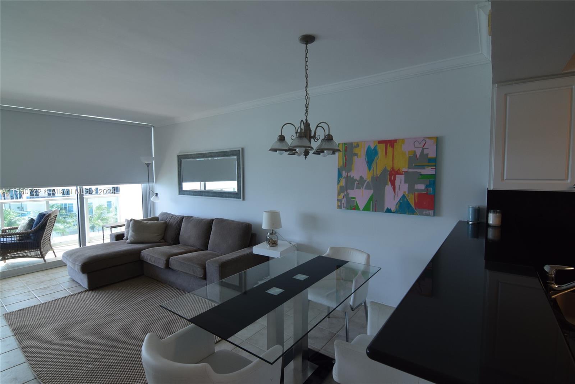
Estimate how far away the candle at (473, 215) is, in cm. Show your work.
Edge pixels: (474, 206), (473, 224)
Real size ≈ 15.7 cm
Size in pixels = √((474 − 473)² + (224 − 206)²) = 18 px
Focal length ≈ 260 px
Depth = focal length × real size ÷ size in pixels = 260 × 15.7 ÷ 18 = 226.8 cm
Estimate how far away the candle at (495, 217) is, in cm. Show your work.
Edge pixels: (494, 209), (494, 226)
Real size ≈ 14.3 cm
Size in pixels = 226 − 209 = 17 px
Depth = focal length × real size ÷ size in pixels = 260 × 14.3 ÷ 17 = 218.7 cm
